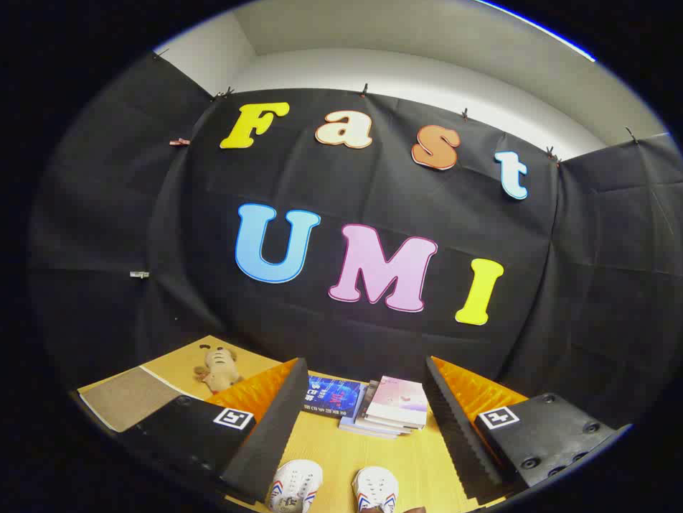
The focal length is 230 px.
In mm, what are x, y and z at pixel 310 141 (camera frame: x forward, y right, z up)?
(996, -164, 622)

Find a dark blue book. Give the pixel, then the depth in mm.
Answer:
(332,397), 567 mm

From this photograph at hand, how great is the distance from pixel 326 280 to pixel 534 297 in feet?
3.024

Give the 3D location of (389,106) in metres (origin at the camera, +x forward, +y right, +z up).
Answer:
(0.950, 0.213, 0.878)

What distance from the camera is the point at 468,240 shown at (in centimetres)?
83.7

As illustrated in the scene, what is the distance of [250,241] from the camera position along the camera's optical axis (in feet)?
3.212

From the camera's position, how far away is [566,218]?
71.0cm

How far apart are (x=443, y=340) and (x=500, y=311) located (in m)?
0.294

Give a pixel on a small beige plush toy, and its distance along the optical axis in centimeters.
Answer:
(218,366), 60.9 centimeters

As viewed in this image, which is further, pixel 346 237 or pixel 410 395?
pixel 346 237

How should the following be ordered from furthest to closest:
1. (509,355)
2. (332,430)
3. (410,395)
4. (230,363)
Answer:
(509,355)
(230,363)
(410,395)
(332,430)

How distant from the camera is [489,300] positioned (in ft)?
2.678

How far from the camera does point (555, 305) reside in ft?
2.328

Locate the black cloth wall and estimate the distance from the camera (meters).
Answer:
[364, 322], 0.873 meters

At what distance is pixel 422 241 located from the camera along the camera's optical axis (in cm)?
86.1

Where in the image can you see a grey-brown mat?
(124, 397)

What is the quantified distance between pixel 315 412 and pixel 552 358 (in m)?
1.055

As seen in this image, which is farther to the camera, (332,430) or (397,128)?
(397,128)

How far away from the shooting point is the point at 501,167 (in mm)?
818

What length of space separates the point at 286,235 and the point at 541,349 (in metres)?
1.298

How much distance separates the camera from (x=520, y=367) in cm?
74.9
